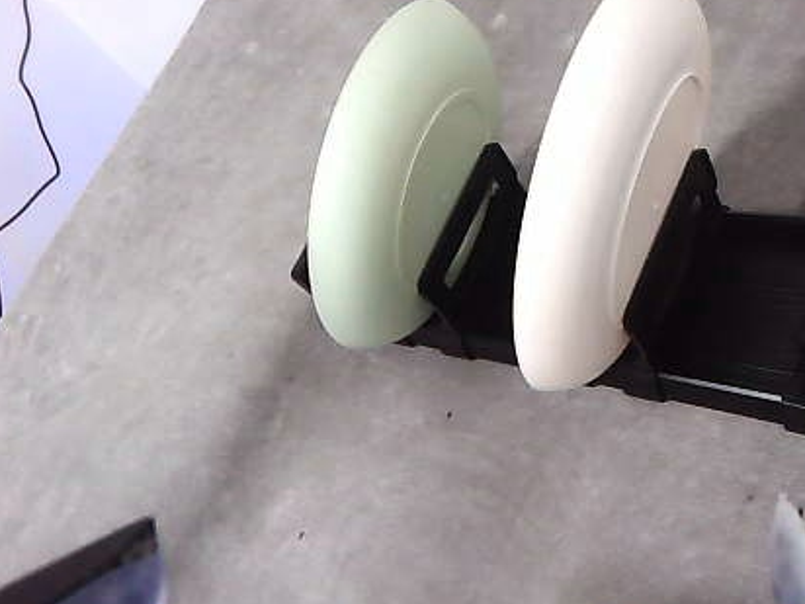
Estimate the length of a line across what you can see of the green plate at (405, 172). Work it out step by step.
True size ~ 18.8 cm
Edges: (335, 341), (454, 6)
Apparent size = sqrt((454 - 335)**2 + (341 - 6)**2) = 356 px
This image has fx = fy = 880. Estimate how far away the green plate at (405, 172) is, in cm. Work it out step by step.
Distance from the camera = focal length * true size / apparent size = 880 * 18.8 / 356 = 46.5 cm
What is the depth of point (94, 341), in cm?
76.8
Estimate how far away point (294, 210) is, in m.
0.722
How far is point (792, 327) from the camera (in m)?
0.458
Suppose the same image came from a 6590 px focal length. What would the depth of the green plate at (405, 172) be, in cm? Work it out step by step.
Distance from the camera = focal length * true size / apparent size = 6590 * 18.8 / 356 = 348.0 cm
